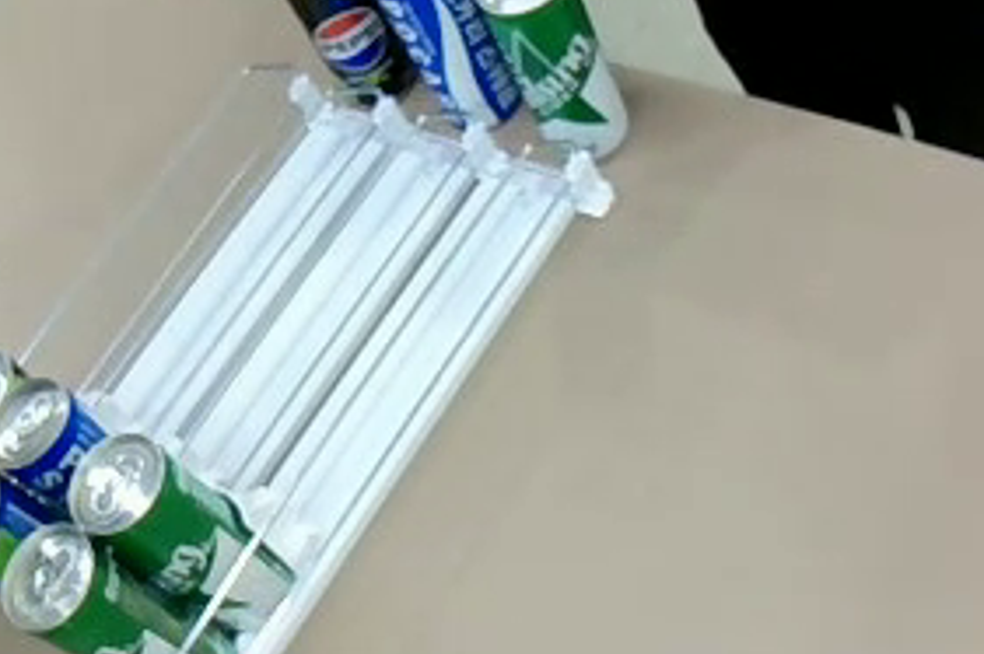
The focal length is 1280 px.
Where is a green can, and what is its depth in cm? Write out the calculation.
Pixel: (173, 526)
Endpoints: (146, 578), (215, 489)
Span in pixels = √((215 − 146)² + (578 − 489)²) = 113 px
Actual span ≈ 5.3 cm
Distance = focal length × actual span ÷ span in pixels = 1280 × 5.3 ÷ 113 = 60.0 cm
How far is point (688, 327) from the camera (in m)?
0.665
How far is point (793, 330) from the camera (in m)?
0.639
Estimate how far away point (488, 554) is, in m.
0.640
